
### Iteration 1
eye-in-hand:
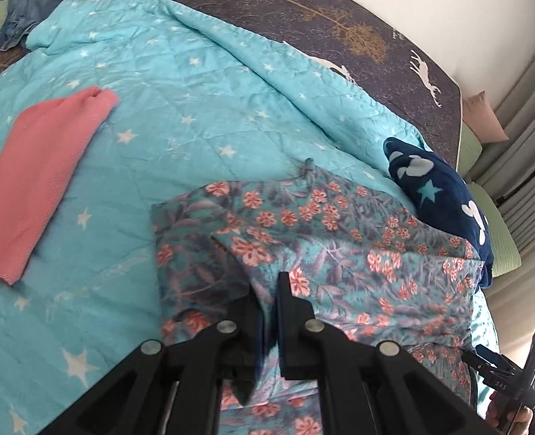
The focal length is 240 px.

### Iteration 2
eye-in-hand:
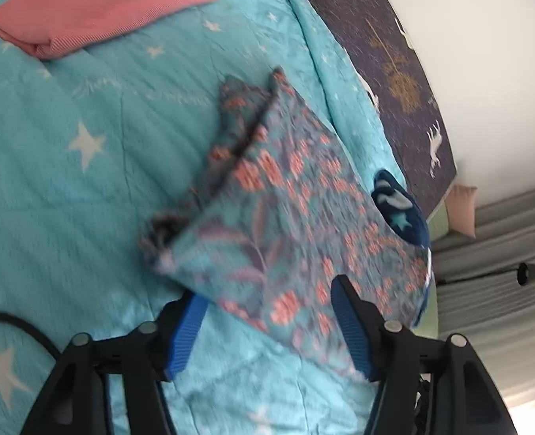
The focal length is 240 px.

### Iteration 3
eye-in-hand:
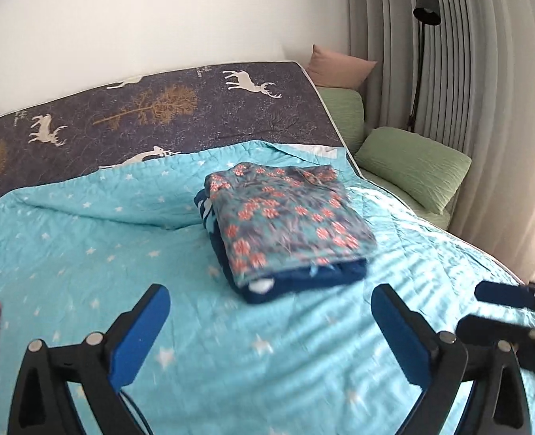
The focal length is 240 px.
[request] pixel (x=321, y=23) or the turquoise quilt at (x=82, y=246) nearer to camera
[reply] the turquoise quilt at (x=82, y=246)
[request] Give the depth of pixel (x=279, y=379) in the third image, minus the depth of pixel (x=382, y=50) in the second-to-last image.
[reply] -0.492 m
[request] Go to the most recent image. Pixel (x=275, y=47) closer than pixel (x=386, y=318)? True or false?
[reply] false
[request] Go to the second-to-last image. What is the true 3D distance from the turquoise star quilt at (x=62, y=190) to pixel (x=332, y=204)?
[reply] 0.239 m
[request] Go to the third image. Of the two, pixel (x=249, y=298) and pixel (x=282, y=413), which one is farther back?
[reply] pixel (x=249, y=298)
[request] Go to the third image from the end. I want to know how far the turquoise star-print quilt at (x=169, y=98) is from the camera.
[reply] 0.306 m
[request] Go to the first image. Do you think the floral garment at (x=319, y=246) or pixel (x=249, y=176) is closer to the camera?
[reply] the floral garment at (x=319, y=246)
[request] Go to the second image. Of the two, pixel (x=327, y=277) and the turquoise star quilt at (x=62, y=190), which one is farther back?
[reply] pixel (x=327, y=277)
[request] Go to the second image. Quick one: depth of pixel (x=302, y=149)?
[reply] 0.219 m
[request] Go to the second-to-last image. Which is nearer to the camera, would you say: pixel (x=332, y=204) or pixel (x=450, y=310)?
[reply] pixel (x=332, y=204)
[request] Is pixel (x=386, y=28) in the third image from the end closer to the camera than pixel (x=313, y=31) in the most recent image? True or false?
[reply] true
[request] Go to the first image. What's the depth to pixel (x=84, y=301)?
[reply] 0.124 m
